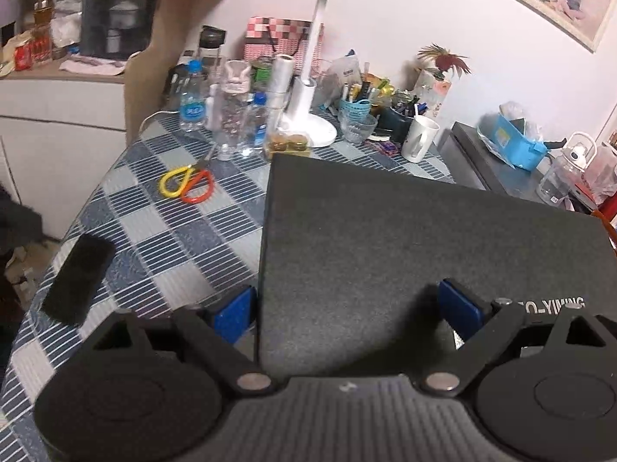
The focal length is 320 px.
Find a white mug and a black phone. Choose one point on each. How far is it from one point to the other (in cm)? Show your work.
White mug: at (422, 132), depth ≈ 84.0 cm
Black phone: at (75, 284), depth ≈ 32.8 cm
Gap in the image plane ≈ 66.9 cm
Depth gap = 84.0 - 32.8 = 51.2 cm
Straight-line distance = √(gap in the image plane² + depth gap²) = √(66.9² + 51.2²) = 84.2 cm
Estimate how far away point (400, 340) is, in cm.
13.0
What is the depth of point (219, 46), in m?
0.754
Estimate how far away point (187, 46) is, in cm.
90.3
